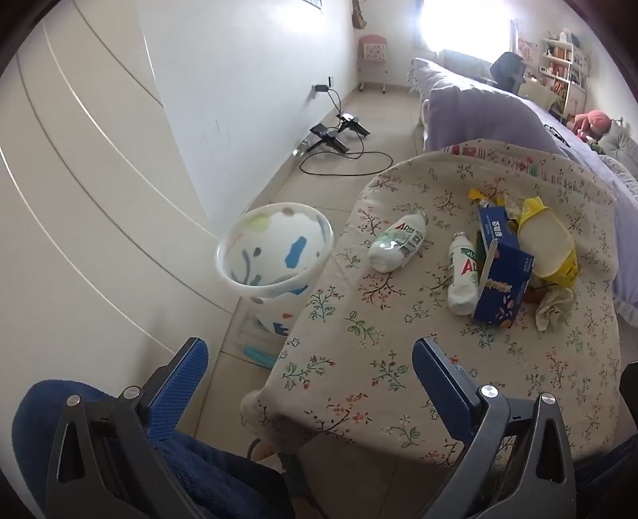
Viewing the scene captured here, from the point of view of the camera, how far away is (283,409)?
7.58 inches

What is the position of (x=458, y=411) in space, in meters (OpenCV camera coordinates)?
(0.050, 0.048, 0.061)

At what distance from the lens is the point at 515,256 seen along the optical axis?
181mm

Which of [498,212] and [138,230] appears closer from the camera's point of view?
[498,212]

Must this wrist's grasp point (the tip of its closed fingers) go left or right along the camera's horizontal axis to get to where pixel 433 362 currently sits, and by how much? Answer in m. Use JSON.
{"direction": "right", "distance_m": 0.048}

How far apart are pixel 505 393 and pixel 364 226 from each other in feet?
0.864

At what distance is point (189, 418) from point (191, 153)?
56.7 centimetres

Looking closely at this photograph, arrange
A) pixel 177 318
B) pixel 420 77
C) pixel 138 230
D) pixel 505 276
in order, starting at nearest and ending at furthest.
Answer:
pixel 505 276
pixel 138 230
pixel 177 318
pixel 420 77

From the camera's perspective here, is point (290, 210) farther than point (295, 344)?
Yes

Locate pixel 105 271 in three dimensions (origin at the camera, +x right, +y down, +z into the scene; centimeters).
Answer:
(-25.1, 0.2, 22.0)

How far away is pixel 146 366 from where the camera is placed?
29.1 centimetres

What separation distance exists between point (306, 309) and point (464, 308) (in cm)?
16.3

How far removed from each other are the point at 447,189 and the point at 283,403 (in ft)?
1.223

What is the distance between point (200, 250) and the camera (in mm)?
423

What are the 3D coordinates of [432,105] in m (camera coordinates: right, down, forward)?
(0.197, -0.267, 0.297)

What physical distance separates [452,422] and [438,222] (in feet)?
1.002

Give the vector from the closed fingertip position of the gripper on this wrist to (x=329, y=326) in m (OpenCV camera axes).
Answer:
(0.018, 0.021, 0.102)

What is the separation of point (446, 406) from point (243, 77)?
77.4cm

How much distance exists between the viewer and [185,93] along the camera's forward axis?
359mm

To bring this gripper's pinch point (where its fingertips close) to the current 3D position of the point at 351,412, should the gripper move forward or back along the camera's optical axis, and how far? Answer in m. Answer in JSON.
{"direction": "forward", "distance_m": 0.051}

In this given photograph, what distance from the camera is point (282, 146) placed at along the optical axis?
33.22 inches

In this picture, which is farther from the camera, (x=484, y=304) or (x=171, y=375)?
(x=484, y=304)

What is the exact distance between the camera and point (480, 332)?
0.208 metres

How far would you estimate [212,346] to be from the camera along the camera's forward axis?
48.3cm

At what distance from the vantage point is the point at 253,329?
443 millimetres

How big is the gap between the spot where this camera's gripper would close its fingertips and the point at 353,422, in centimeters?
11.0

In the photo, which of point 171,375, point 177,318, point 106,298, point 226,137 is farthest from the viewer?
point 226,137
